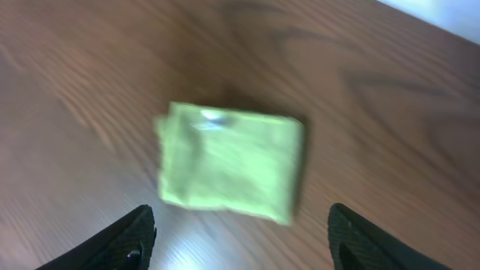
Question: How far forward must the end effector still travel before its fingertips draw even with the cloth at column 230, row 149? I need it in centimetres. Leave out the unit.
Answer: 15.2

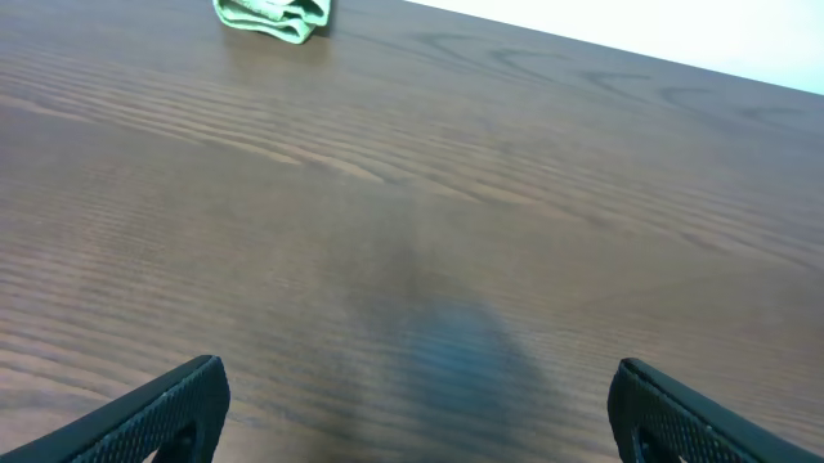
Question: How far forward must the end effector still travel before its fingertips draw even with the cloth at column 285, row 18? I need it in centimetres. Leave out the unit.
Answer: 40.1

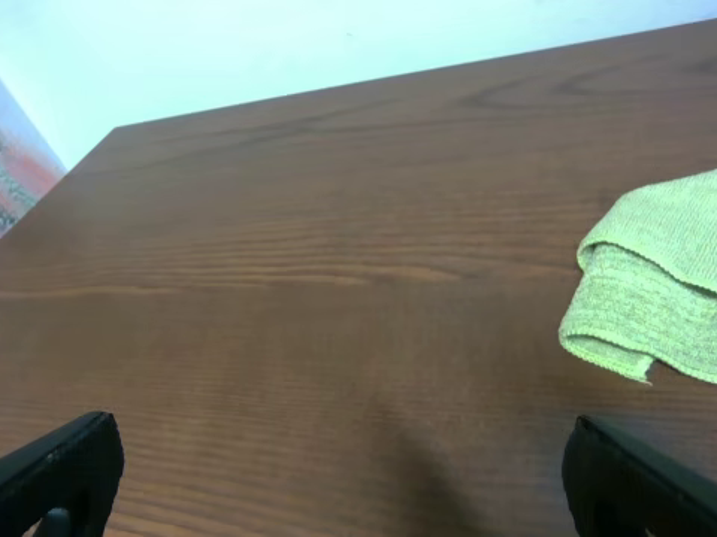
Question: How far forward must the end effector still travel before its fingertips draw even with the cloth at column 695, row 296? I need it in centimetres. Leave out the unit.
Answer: 15.2

